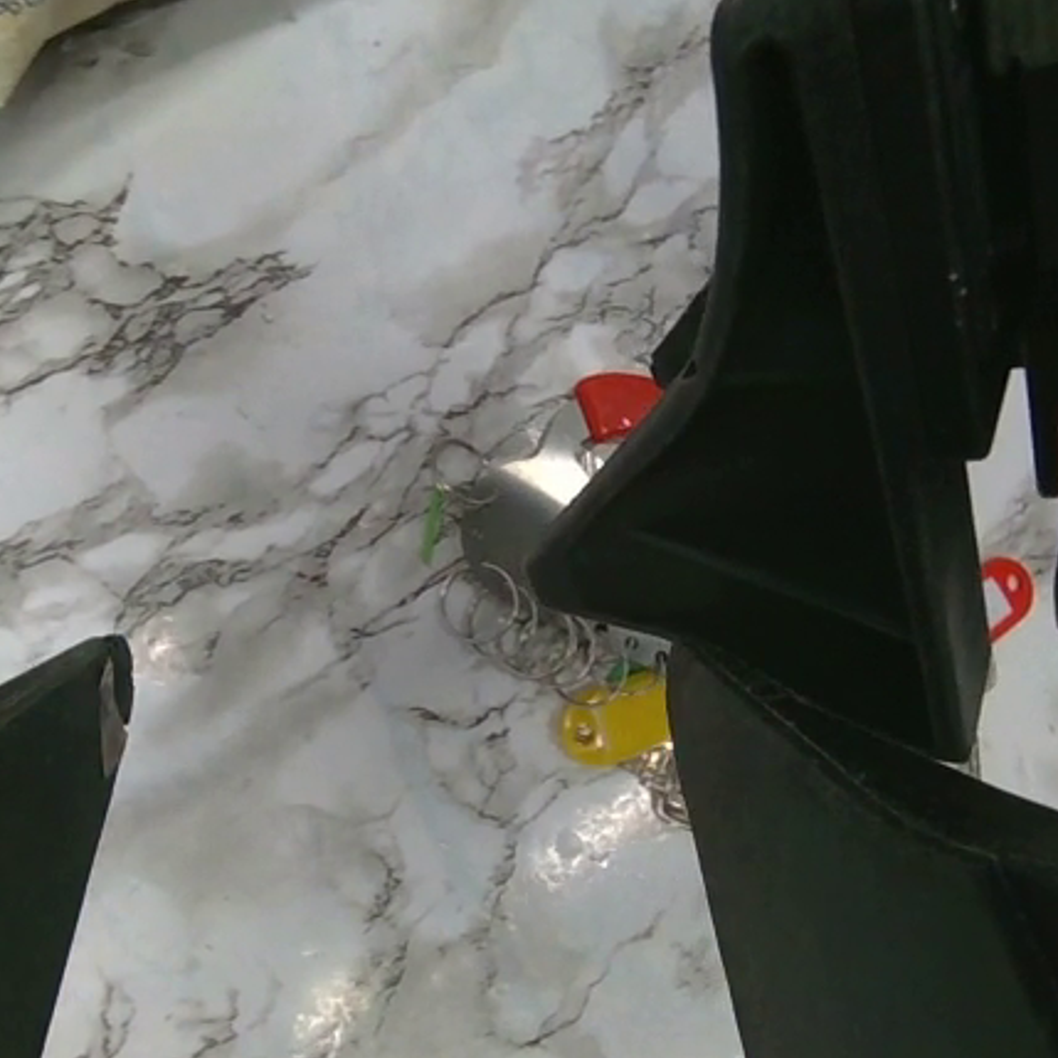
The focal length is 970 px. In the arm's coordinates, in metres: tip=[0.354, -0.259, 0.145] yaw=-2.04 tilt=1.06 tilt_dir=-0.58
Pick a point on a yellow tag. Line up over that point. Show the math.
Yellow tag: pixel (607, 731)
Spot straight below the gripper: (326, 685)
Gap right in the picture ≈ 0.082 m
Gap up in the picture ≈ -0.013 m
Picture right, in the arm's axes = (cos(yaw), sin(yaw)) = (cos(-2.04), sin(-2.04)) = (-0.452, -0.892)
Picture up, in the arm's axes = (-sin(yaw), cos(yaw)) = (0.892, -0.452)
Move = gap right × picture right + gap up × picture up = 0.082 × (-0.452, -0.892) + (-0.013) × (0.892, -0.452) = (-0.049, -0.067) m
Target = tip + move = (0.354, -0.259) + (-0.049, -0.067) = (0.305, -0.326) m
Distance to move = √((-0.049)² + (-0.067)²) = 0.083 m
Lined up already (within 0.02 m)? 0.083 ≥ 0.02, so no
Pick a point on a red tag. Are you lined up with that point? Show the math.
Red tag: pixel (1007, 578)
Spot straight below the gripper: (326, 685)
Gap right in the picture ≈ 0.223 m
Gap up in the picture ≈ 0.036 m
Picture right, in the arm's axes = (cos(yaw), sin(yaw)) = (cos(-2.04), sin(-2.04)) = (-0.452, -0.892)
Picture up, in the arm's axes = (-sin(yaw), cos(yaw)) = (0.892, -0.452)
Move = gap right × picture right + gap up × picture up = 0.223 × (-0.452, -0.892) + 0.036 × (0.892, -0.452) = (-0.069, -0.215) m
Target = tip + move = (0.354, -0.259) + (-0.069, -0.215) = (0.285, -0.474) m
Distance to move = √((-0.069)² + (-0.215)²) = 0.226 m
Lined up (within 0.02 m)? 0.226 ≥ 0.02, so no
